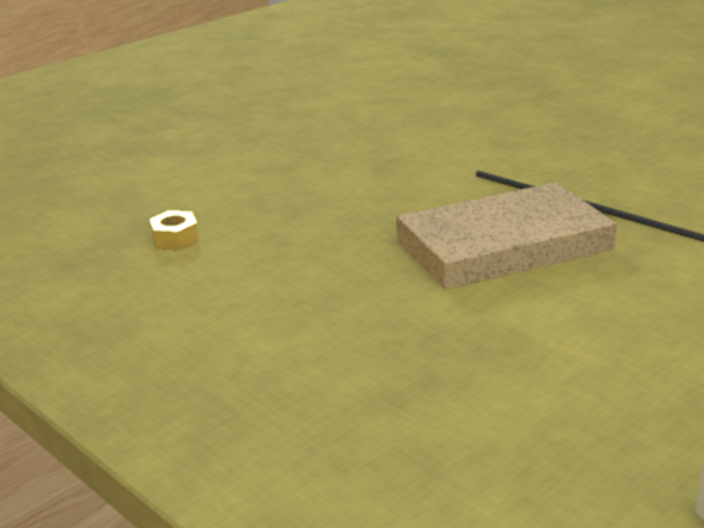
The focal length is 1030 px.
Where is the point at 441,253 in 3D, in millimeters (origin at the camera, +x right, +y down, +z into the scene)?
(63, -7, 714)

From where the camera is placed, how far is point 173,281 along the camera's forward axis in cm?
73.8

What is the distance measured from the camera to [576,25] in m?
1.27

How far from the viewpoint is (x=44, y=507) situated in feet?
6.16

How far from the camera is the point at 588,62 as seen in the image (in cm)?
114.0

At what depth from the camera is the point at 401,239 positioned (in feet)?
2.53

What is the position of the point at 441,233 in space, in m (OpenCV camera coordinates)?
(0.065, -0.022, 0.741)

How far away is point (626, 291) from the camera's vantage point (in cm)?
70.4

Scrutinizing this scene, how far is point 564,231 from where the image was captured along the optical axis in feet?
2.42

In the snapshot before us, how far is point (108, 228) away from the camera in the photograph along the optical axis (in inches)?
32.17

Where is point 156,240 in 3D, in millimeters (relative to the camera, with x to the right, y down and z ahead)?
(-148, -18, 779)

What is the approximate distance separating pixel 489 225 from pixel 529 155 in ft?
0.62

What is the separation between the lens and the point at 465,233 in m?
0.74

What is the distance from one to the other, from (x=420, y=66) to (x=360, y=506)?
0.71 meters

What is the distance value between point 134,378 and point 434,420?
188 millimetres
